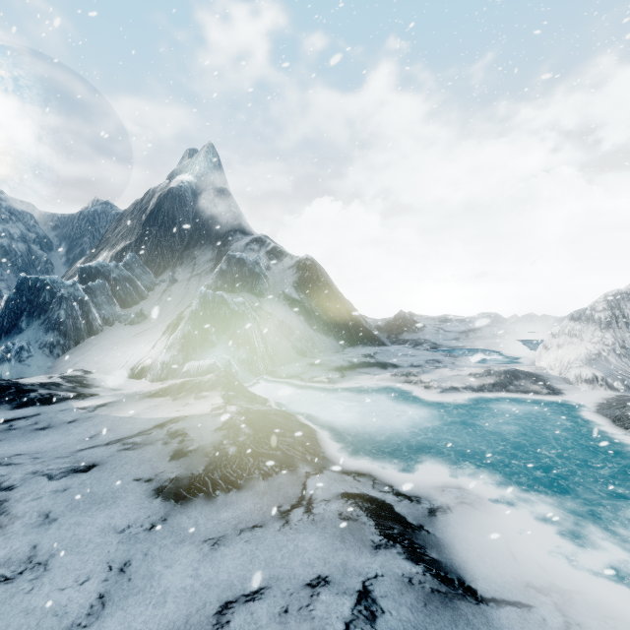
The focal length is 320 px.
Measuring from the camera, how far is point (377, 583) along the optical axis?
4137 millimetres

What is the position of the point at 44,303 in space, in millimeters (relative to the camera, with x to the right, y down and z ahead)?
(-21110, -884, 24609)

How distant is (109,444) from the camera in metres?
8.74

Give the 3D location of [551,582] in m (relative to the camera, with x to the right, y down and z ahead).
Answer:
(3.38, 3.82, 4.50)

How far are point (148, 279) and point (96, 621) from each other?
123 feet

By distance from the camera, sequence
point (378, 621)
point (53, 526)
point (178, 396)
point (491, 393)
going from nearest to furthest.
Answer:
point (378, 621)
point (53, 526)
point (178, 396)
point (491, 393)

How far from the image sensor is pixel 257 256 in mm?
35969

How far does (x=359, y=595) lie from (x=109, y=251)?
45.4 metres

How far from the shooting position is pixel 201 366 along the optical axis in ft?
57.5

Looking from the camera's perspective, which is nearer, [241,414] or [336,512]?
[336,512]

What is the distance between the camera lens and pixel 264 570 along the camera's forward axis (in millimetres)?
4477

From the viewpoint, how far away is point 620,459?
832 cm

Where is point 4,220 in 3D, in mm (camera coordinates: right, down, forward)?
(-59988, -18158, 60844)

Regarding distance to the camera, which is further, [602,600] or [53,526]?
[53,526]

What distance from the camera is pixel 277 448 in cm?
789

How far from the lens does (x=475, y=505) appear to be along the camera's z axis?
20.4 ft

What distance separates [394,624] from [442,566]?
1.39 m

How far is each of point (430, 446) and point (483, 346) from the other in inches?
1004

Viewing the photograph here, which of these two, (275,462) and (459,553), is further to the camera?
(275,462)

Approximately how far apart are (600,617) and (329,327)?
1078 inches

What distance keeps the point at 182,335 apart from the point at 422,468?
17.3 meters

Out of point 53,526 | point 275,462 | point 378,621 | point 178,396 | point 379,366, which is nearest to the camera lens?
point 378,621

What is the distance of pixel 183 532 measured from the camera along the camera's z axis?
18.0ft
